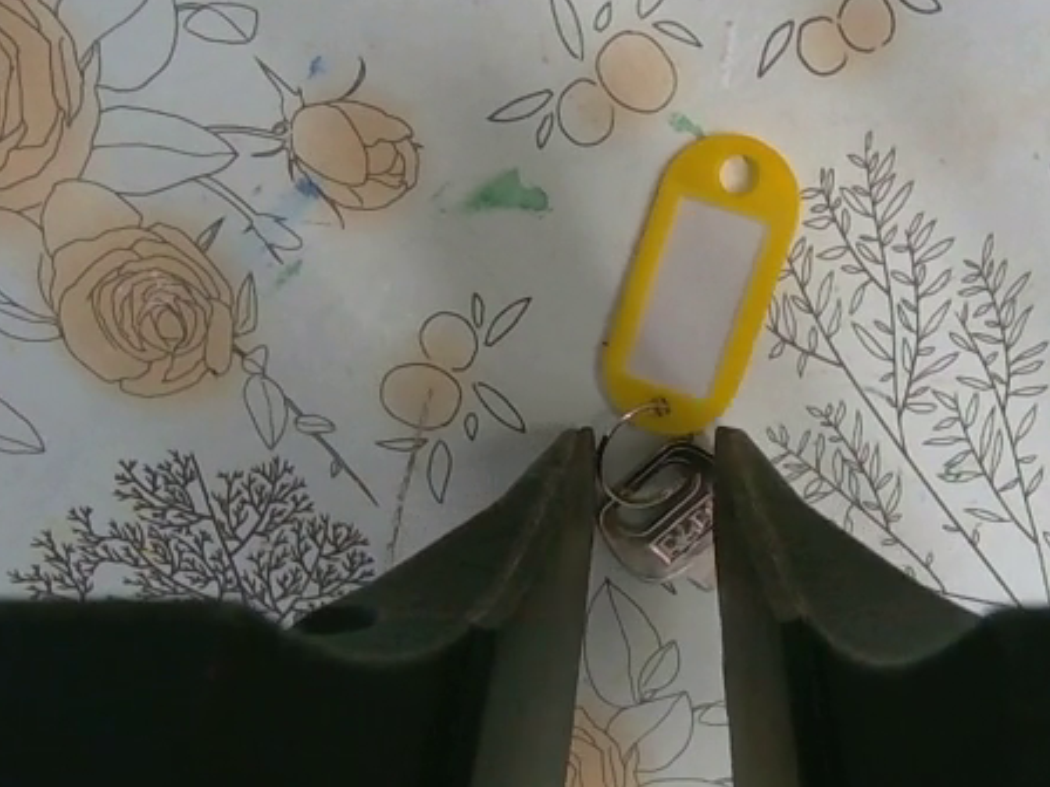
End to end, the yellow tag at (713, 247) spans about 5.0 cm.
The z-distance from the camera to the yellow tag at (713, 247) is 14.7 cm.
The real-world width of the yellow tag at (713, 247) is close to 2.3 cm.
